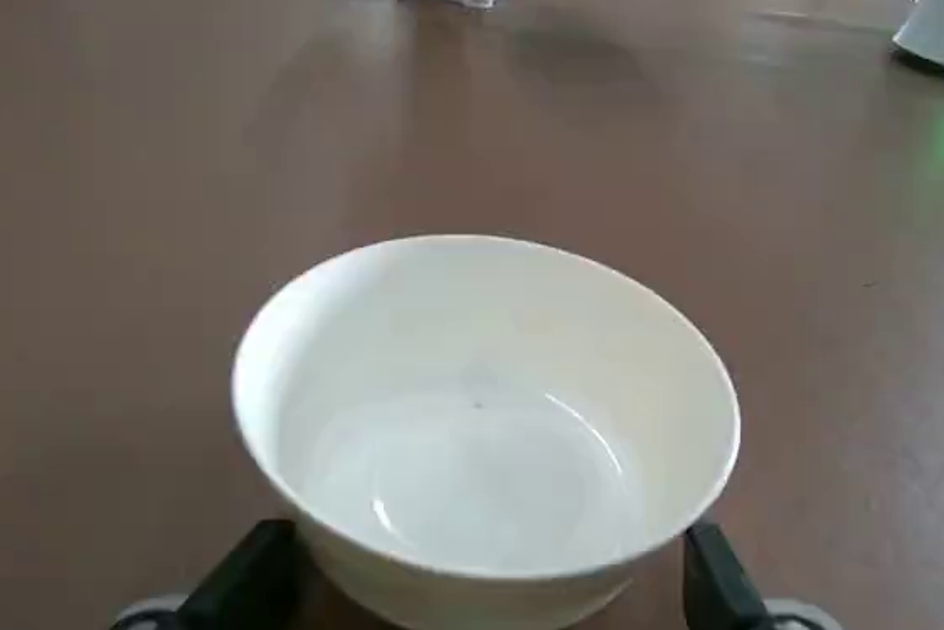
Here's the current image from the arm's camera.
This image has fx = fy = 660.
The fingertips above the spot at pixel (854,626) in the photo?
Yes.
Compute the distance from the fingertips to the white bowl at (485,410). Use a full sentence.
From the fingertips, the distance to the white bowl at (485,410) comes to 4.8 cm.
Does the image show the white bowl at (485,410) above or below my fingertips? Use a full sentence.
The white bowl at (485,410) appears above the fingertips in the image.
